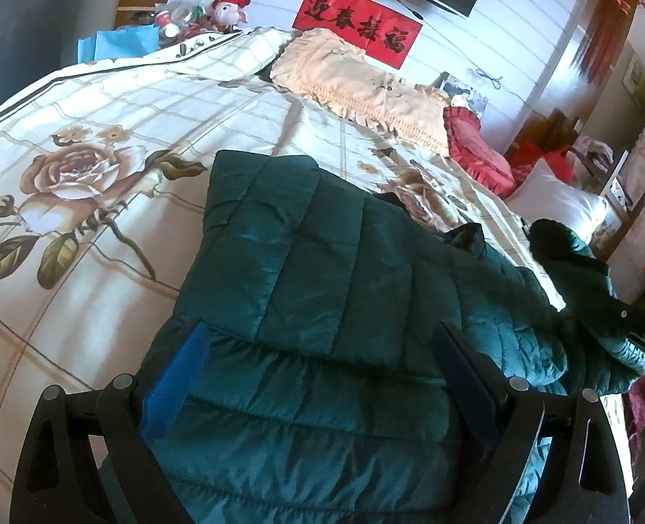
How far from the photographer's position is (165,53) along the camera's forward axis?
0.560 metres

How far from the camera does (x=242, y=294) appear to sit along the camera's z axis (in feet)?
0.555

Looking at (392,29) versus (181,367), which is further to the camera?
(392,29)

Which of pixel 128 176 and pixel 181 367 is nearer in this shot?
pixel 181 367

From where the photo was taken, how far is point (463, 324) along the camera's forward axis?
0.671 feet

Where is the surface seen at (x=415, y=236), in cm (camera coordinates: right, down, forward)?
(8.4, -2.3, 25.2)

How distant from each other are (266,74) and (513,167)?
113.3cm

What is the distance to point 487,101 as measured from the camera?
0.988 m

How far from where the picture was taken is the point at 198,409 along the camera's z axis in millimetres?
123

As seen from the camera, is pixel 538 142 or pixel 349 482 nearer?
pixel 349 482

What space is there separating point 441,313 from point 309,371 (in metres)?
0.109

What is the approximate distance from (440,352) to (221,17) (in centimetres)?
126.7

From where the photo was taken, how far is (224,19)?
2.560 feet

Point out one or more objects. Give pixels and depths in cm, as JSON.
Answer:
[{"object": "dark green quilted puffer jacket", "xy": [325, 297], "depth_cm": 18.3}, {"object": "floral bedspread", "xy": [90, 138], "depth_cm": 26.1}]

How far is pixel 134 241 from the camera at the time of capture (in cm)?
20.2

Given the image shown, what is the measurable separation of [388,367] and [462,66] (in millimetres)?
1283

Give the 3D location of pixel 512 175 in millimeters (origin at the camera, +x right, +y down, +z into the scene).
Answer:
(730, -320, 901)

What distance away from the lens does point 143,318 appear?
0.168m
